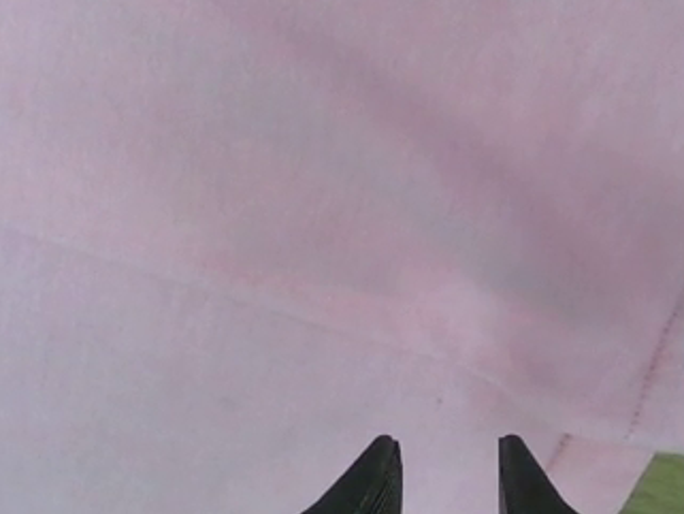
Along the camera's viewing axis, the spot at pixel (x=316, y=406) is 7.8 inches out.
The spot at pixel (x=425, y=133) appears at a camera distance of 6.7 inches.
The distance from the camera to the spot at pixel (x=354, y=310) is 7.3 inches.
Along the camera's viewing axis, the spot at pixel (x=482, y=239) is 6.9 inches out.
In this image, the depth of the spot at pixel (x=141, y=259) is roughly 7.4 inches.
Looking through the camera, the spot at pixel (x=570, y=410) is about 7.4 inches away.
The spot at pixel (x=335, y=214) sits 7.0 inches from the camera.
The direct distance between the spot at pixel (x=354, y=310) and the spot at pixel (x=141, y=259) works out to 1.8 inches.
